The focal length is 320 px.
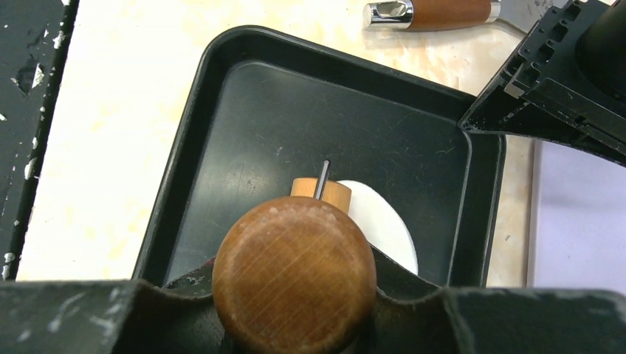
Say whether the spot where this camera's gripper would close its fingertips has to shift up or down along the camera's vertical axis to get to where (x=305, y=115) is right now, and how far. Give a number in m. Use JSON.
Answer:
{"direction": "up", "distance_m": 0.071}

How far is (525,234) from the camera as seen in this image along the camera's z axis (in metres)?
0.273

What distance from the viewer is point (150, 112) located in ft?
0.761

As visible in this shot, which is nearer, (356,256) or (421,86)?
(356,256)

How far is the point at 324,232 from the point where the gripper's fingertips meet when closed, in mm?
80

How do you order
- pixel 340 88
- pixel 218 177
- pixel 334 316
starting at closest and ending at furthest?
pixel 334 316, pixel 218 177, pixel 340 88

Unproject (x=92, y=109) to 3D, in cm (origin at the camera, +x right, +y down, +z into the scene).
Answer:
(-15.7, -5.0, 22.5)

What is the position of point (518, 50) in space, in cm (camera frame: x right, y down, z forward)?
(11.7, -7.3, 18.0)

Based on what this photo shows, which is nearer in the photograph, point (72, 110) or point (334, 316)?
point (334, 316)

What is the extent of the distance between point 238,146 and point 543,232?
269mm

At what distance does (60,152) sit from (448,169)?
0.961 feet

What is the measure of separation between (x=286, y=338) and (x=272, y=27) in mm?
247

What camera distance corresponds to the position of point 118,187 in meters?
0.223

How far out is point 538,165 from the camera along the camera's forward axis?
0.281m

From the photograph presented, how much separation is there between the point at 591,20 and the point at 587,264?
213mm

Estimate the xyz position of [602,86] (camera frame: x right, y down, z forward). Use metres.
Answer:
(0.147, -0.047, 0.161)

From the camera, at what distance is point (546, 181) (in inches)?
11.11

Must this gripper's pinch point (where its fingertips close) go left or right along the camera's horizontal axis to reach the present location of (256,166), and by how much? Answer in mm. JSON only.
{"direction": "left", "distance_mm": 38}

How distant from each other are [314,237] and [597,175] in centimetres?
34.6

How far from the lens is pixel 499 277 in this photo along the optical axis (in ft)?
0.867

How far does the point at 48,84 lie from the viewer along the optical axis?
0.221m

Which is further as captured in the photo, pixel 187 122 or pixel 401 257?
pixel 401 257

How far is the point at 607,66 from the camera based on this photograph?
155 millimetres

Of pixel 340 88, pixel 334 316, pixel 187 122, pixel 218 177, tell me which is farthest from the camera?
pixel 340 88

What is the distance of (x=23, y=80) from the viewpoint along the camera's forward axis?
8.61 inches

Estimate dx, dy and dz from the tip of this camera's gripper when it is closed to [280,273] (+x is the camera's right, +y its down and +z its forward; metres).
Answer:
(-0.003, -0.001, -0.083)

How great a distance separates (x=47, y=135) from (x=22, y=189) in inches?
1.56
